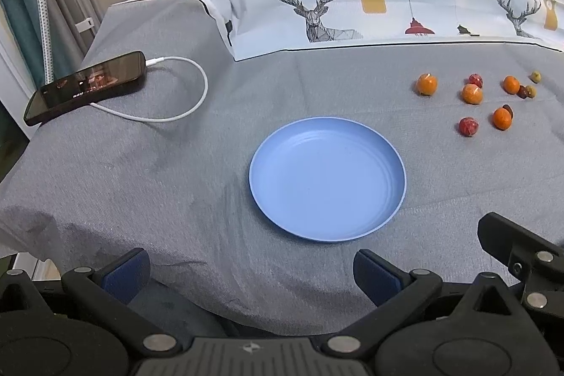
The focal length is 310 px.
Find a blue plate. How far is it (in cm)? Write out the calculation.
Position in the image: (325, 178)
Endpoints: (249, 179), (406, 179)
Apparent size = 406 - 249 = 157 px
Physical size ≈ 20.1 cm
Depth = focal length · physical size / apparent size = 310 · 20.1 / 157 = 39.7 cm
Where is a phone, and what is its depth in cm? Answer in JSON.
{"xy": [119, 76], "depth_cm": 32.9}
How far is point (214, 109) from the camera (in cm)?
48.4
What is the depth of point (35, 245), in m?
0.261
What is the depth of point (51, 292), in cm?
8.0
